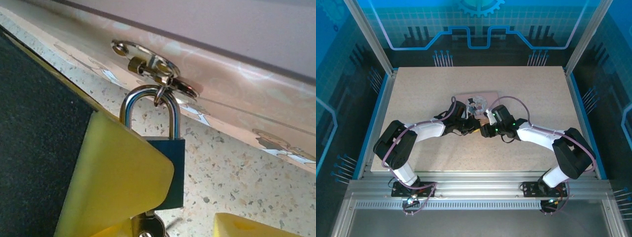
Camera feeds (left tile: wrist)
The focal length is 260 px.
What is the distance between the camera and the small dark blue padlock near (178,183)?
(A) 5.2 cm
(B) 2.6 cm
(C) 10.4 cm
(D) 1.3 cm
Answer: (C) 10.4 cm
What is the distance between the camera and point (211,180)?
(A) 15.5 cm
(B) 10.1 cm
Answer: (A) 15.5 cm
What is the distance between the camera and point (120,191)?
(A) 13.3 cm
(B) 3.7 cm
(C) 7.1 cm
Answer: (C) 7.1 cm
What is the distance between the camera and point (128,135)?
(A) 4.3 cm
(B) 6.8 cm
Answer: (B) 6.8 cm
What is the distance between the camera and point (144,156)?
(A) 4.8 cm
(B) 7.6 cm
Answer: (B) 7.6 cm
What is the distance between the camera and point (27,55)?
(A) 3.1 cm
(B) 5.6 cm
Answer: (B) 5.6 cm
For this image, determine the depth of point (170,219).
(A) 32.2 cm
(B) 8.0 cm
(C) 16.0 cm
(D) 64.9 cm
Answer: (C) 16.0 cm
